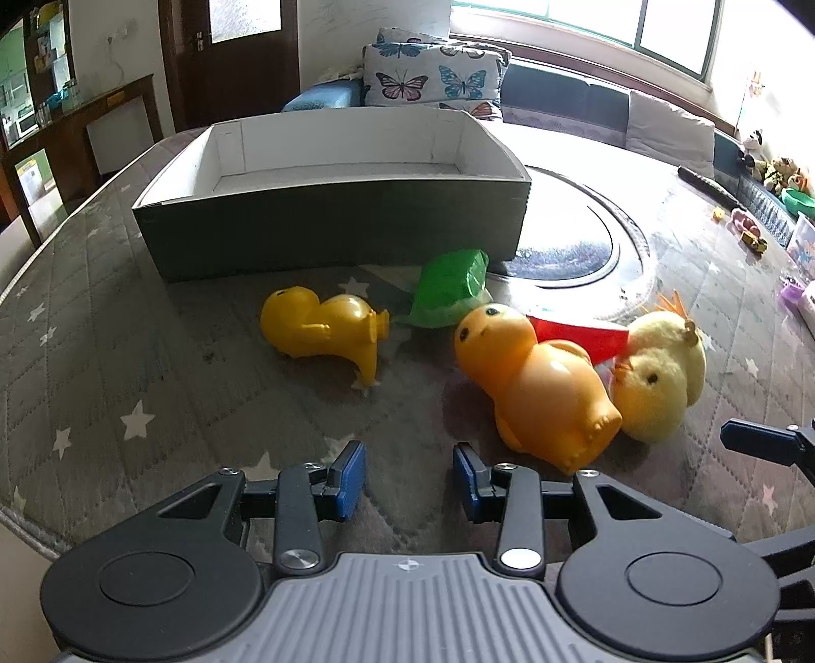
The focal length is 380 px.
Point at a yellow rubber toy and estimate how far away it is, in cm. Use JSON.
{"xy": [301, 325], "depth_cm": 18.4}
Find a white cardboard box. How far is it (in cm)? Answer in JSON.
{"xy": [408, 185], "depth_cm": 21.7}
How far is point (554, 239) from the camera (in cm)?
31.7
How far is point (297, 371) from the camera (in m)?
0.206
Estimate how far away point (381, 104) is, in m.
1.365
